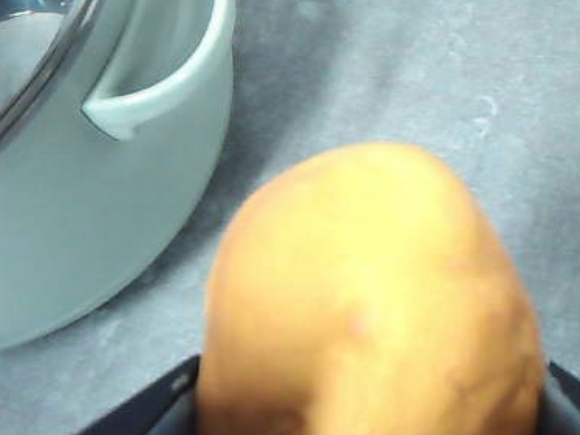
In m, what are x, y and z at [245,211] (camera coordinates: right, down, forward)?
(-0.008, -0.001, 0.121)

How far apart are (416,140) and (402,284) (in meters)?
0.25

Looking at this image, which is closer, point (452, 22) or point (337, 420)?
point (337, 420)

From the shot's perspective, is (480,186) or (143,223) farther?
(480,186)

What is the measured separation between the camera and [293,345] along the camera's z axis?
9.7cm

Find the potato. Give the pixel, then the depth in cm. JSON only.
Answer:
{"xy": [371, 366], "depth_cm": 9.1}

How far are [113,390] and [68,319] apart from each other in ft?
0.14

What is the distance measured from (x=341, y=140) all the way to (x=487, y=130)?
72 mm

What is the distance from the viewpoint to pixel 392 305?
0.310ft

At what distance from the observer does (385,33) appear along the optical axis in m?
0.36

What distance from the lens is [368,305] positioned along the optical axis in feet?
0.31

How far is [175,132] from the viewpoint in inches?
11.28

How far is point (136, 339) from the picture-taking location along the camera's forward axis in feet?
1.10

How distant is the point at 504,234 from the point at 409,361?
0.770 feet

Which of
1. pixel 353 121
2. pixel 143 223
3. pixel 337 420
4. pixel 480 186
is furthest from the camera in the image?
pixel 353 121

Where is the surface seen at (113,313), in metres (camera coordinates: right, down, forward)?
(-0.083, 0.046, 0.343)

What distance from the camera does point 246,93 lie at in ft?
1.21

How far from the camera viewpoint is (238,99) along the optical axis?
0.37 metres
